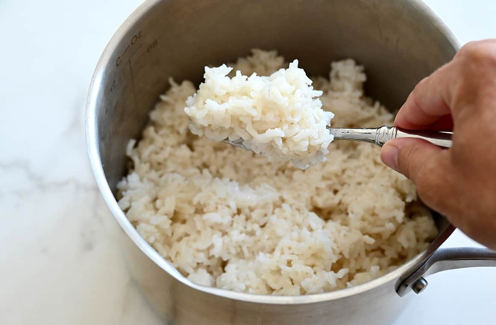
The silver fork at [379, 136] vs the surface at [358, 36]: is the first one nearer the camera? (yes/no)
Yes
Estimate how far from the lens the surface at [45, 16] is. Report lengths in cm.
46.6
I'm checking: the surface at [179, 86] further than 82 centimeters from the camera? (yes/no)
No
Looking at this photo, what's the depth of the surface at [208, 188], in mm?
392
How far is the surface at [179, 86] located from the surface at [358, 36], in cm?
10.7
